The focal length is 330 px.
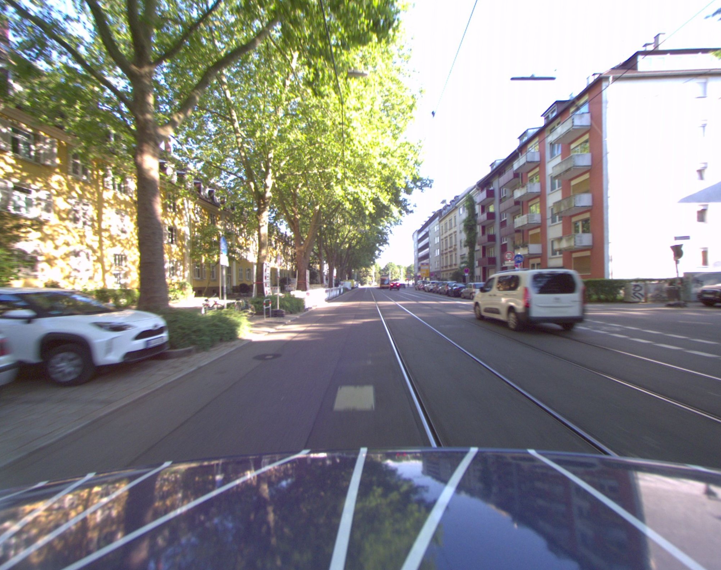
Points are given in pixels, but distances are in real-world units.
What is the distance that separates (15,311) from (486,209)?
45.7 meters

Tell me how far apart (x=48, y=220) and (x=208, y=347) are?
16923mm

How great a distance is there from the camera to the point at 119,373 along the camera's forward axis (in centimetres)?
526

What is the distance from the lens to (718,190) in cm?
2092

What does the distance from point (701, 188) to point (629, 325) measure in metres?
17.9

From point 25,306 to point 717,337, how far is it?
612 inches

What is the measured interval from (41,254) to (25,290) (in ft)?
6.64

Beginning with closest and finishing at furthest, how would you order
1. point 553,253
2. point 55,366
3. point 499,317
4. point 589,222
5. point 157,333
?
point 55,366
point 157,333
point 499,317
point 589,222
point 553,253

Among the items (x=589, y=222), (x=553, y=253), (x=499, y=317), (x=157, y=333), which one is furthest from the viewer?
(x=553, y=253)

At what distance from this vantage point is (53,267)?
59.0 feet

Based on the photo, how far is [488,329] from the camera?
35.2ft

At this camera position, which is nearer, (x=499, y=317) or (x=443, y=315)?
(x=499, y=317)

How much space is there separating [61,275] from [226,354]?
17.1 m

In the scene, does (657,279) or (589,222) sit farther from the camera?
(589,222)

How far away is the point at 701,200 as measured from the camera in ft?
68.7

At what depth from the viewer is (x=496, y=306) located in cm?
1059

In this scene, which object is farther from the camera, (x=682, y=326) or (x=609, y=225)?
(x=609, y=225)

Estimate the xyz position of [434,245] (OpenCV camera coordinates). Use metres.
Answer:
(17.43, -9.31, 76.38)

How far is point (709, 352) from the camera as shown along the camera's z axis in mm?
7122

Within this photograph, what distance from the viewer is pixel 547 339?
8.85 metres

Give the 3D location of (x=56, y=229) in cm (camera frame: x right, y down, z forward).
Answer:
(-1669, -302, 1814)

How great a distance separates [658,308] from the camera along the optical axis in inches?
628

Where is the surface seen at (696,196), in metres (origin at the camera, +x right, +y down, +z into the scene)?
(21.92, -5.74, 20.96)
